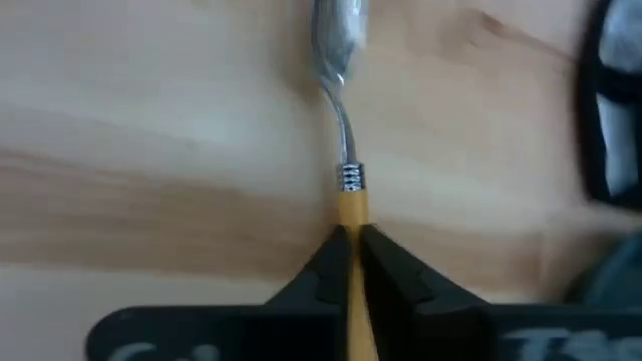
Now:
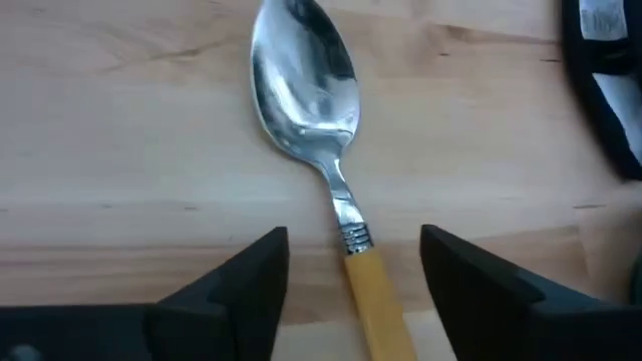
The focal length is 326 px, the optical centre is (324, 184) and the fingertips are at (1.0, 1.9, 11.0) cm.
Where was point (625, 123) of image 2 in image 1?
[609, 150]
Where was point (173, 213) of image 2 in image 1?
[173, 144]
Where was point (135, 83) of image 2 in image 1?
out of view
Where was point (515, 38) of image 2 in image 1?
[538, 44]
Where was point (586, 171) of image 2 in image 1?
[563, 186]
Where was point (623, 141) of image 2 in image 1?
[601, 165]
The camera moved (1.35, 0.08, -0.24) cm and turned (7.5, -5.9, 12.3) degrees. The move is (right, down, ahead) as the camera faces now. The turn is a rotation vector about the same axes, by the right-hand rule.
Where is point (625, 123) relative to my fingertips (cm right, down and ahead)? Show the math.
In image 1: (609, 150)
Lens distortion: small
With the camera's turn undone = (609, 150) rotated by (-7.5, 5.9, -12.3) degrees = (657, 123)
Disparity in x = 657 − 625 = 32 px
Pixels from centre = 657 − 324 = 333 px
Depth = (focal length × move right − pixels from centre × move ahead) / disparity = (326 × 1.35 − 333 × (-0.24)) / 32 = (440.1 − (-79.92)) / 32 = 520.02 / 32 = 16.3 cm
Right of the camera ≈ 15.3 cm
Down from the camera ≈ -3.0 cm
From the fingertips = (right, down, depth) − fingertips = (15.3, -3.0, 16.3) − (1.0, 1.9, 11.0) = (14.3, -4.9, 5.3) cm
Between the fingers? no
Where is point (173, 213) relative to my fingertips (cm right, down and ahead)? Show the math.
In image 1: (173, 144)
Lens distortion: small
With the camera's turn undone = (173, 144) rotated by (-7.5, 5.9, -12.3) degrees = (212, 215)
Disparity in x = 212 − 173 = 39 px
Pixels from centre = 212 − 324 = -112 px
Depth = (focal length × move right − pixels from centre × move ahead) / disparity = (326 × 1.35 − (-112) × (-0.24)) / 39 = (440.1 − 26.88) / 39 = 413.22 / 39 = 10.6 cm
Right of the camera = (x − centre x) × depth / focal length = (173 − 324) × 10.6 / 326 = -4.9 cm
Down from the camera = (y − centre y) × depth / focal length = (213 − 184) × 10.6 / 326 = 0.9 cm
From the fingertips = (right, down, depth) − fingertips = (-4.9, 0.9, 10.6) − (1.0, 1.9, 11.0) = (-5.9, -1.0, -0.4) cm
Between the fingers? no
